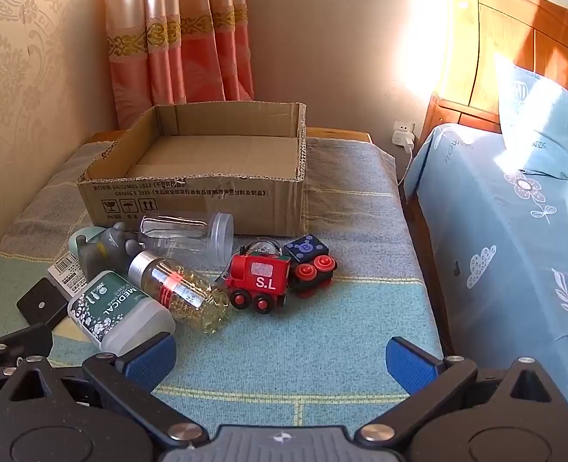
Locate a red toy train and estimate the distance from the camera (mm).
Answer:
(260, 281), 271 mm

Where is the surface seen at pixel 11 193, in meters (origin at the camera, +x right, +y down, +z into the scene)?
(-0.430, -0.071, 0.381)

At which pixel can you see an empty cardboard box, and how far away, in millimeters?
[188, 200], 327 millimeters

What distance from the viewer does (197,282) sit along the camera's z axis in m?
0.262

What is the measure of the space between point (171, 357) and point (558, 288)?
67.7cm

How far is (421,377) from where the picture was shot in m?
0.095

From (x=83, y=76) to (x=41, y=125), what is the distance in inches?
6.40

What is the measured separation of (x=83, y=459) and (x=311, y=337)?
9.76 inches

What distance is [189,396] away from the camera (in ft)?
0.743

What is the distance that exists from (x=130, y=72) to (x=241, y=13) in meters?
0.505

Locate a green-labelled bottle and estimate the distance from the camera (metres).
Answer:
(118, 312), 0.234 metres

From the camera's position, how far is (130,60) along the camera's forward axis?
56.3cm

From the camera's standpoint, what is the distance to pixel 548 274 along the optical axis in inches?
19.20

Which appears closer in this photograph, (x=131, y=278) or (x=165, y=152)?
(x=131, y=278)

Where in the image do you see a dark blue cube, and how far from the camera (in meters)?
[306,248], 0.315 meters

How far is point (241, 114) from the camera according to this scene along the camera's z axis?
51.2 centimetres

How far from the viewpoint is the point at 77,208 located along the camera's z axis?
0.400m

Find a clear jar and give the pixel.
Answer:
(186, 231)

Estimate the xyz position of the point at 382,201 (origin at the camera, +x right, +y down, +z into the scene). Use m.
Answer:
(0.133, -0.041, 0.427)

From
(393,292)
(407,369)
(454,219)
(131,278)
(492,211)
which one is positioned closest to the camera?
(407,369)

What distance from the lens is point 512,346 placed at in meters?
0.495
